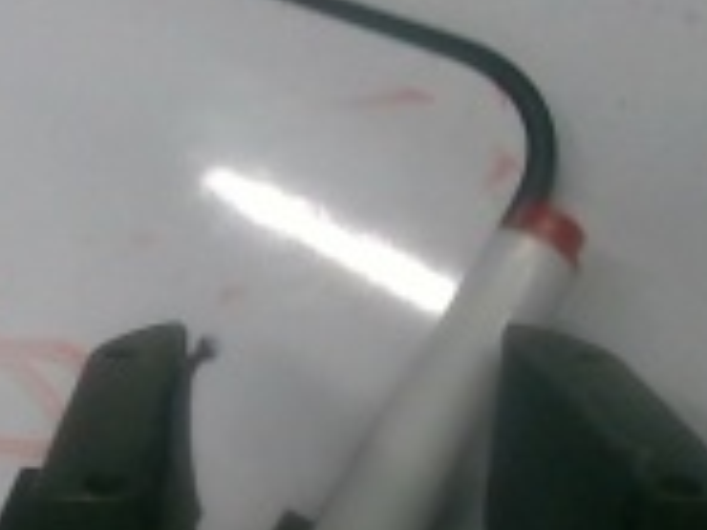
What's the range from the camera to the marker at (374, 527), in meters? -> 0.093 meters.
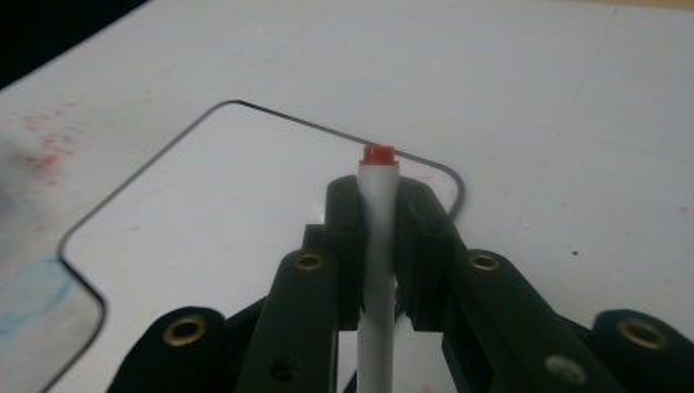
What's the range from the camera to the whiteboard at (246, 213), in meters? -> 0.206 meters.
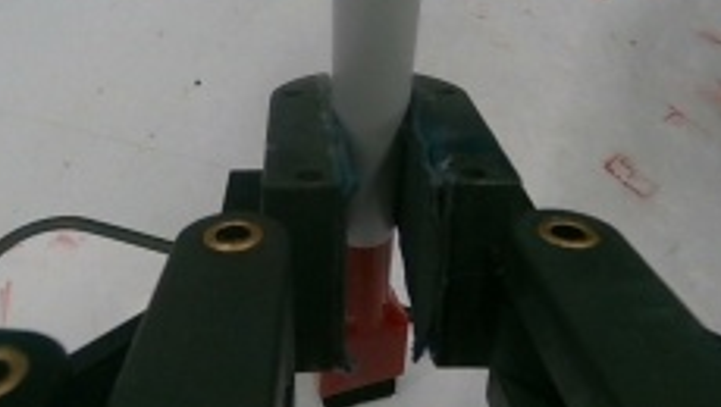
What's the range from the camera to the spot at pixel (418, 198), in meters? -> 0.092 meters.
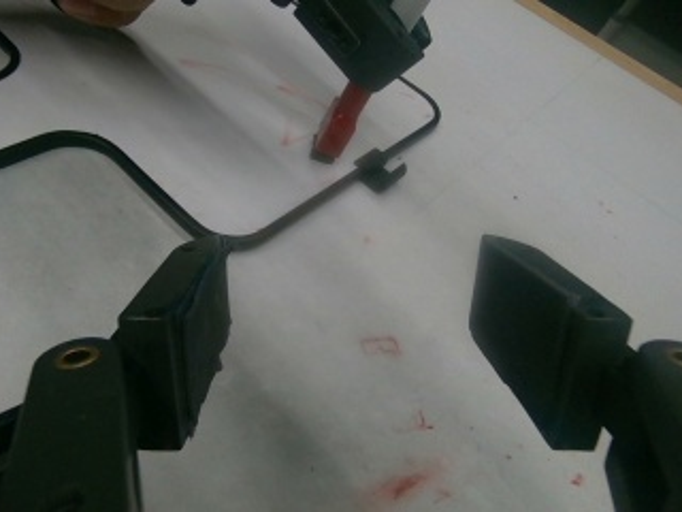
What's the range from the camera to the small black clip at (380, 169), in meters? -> 0.207 meters.
